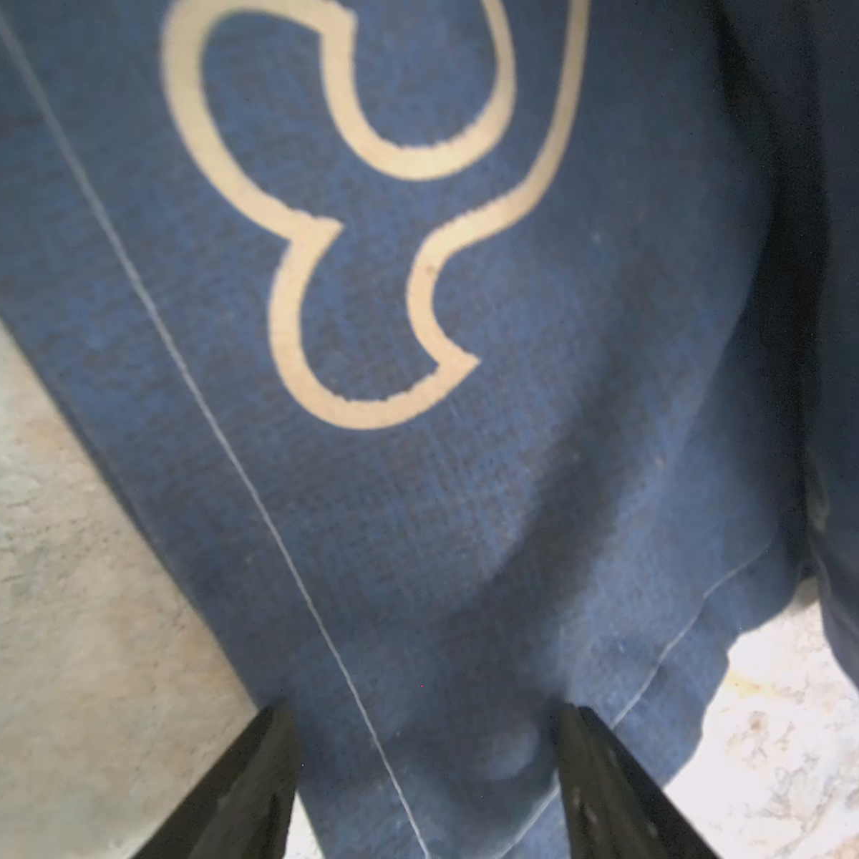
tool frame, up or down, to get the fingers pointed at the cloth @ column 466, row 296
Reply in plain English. Go up.
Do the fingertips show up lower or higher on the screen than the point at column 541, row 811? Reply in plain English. In the image, the fingertips appear higher than the point at column 541, row 811.
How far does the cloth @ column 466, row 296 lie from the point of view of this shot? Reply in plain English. The depth is 3.4 inches.
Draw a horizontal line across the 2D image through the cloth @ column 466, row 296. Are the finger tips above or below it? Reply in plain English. In the 2D image, the finger tips are below the cloth @ column 466, row 296.
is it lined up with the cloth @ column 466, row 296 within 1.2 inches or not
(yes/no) no
